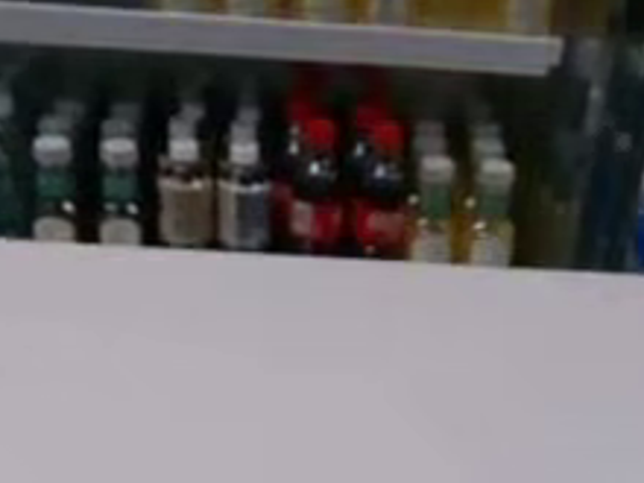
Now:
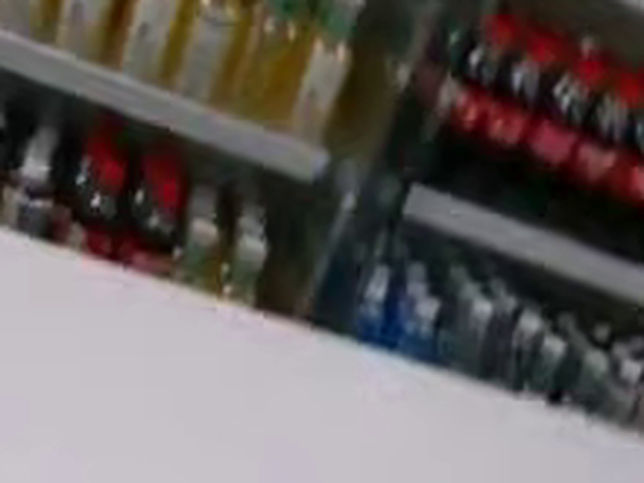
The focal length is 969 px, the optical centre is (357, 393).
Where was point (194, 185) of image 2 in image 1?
[414, 121]
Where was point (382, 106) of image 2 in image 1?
out of view
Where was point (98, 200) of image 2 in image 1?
[315, 167]
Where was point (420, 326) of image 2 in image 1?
out of view
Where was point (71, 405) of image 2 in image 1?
out of view
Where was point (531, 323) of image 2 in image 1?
out of view
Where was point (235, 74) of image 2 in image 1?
out of view
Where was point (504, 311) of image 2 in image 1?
out of view
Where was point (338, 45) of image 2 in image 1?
out of view
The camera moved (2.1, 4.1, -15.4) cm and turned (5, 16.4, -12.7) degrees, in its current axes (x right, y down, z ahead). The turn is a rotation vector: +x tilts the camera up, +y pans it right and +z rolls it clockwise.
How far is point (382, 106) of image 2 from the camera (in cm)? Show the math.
Match in image 1: out of view, so can't triangulate
Depth by eye ≈ 116.3 cm
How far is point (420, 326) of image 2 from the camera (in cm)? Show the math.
Match in image 1: out of view, so can't triangulate
Depth by eye ≈ 138.7 cm
